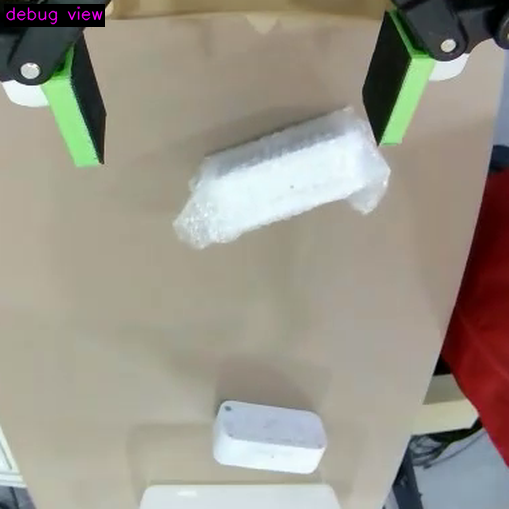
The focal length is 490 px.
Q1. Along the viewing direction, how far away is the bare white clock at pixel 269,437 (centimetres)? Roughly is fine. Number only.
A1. 56

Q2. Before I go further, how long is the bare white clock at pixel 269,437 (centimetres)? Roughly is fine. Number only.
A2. 14

